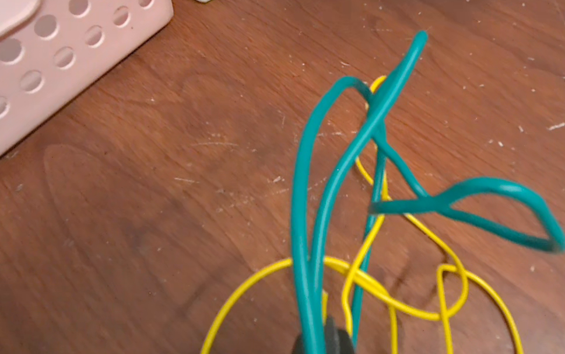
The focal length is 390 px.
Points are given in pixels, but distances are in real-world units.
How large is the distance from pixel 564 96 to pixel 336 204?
13.2 centimetres

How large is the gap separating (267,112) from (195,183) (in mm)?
43

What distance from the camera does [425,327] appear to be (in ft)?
0.46

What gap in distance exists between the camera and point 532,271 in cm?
14.7

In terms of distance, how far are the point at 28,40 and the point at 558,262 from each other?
213 millimetres

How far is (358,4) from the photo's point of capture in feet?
0.69

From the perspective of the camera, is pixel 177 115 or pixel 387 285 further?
pixel 177 115

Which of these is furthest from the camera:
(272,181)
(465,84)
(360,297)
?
(465,84)

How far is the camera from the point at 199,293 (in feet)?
0.49

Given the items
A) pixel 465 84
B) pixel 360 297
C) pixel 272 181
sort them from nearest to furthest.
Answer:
1. pixel 360 297
2. pixel 272 181
3. pixel 465 84

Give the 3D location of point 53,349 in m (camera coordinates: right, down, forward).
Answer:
(-0.072, 0.050, 0.143)

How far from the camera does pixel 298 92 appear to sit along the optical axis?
0.607 ft

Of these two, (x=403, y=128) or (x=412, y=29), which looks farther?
(x=412, y=29)

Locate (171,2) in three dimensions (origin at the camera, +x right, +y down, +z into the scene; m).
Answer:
(-0.055, -0.082, 0.193)

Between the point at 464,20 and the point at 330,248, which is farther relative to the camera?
the point at 464,20

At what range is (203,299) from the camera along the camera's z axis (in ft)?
0.48

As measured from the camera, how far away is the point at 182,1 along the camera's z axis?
0.21 metres

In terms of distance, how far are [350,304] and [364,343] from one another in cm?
1.2

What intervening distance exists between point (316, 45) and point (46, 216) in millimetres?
136

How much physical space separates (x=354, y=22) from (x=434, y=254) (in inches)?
4.79

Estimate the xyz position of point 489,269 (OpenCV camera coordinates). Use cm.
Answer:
(7.9, 3.3, 14.8)

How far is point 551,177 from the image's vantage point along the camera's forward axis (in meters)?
0.16

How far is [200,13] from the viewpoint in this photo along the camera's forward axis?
0.684 feet
